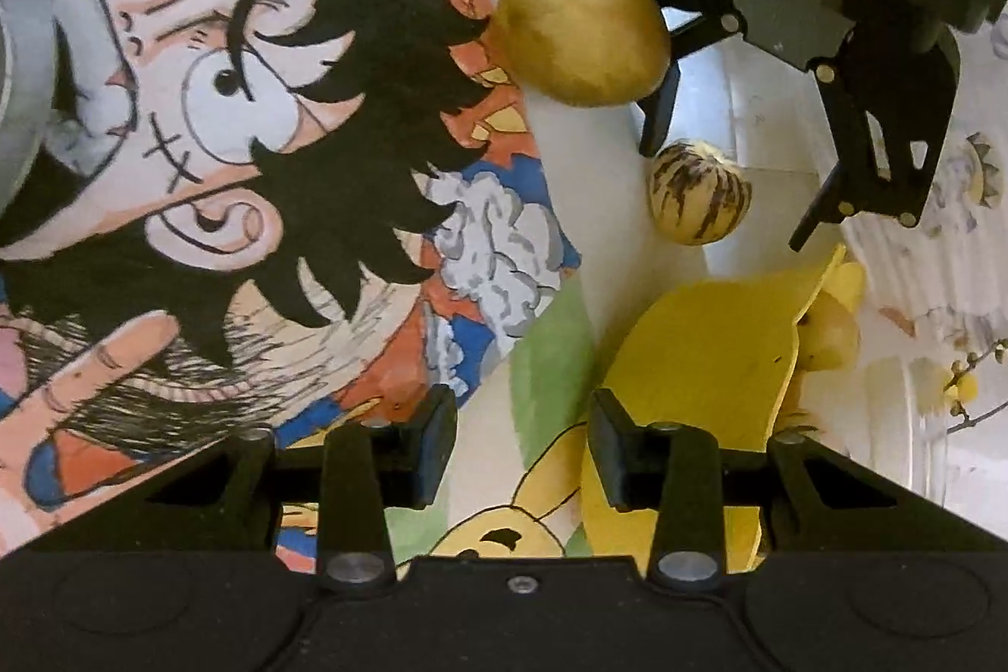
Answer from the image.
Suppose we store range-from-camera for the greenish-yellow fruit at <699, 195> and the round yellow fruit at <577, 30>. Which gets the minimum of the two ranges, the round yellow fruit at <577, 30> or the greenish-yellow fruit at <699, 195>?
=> The round yellow fruit
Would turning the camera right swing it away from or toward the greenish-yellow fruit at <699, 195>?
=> Toward
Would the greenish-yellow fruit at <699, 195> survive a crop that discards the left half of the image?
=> Yes
